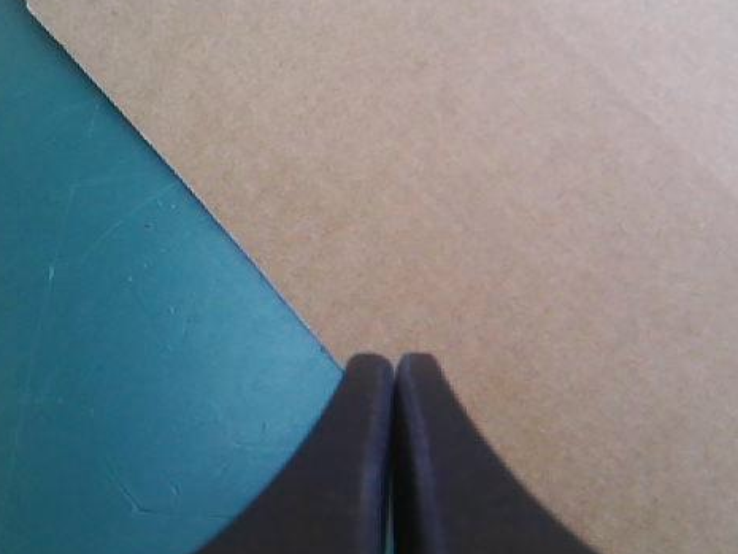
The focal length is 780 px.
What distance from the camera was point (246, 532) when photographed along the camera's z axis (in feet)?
0.246

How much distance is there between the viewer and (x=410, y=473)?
9.1 centimetres

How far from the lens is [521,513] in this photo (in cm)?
7.9

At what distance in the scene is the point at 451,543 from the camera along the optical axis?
0.241 feet

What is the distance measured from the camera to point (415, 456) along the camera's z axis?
9.2 cm

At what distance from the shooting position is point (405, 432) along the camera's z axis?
0.098 metres

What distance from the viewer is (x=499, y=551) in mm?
72
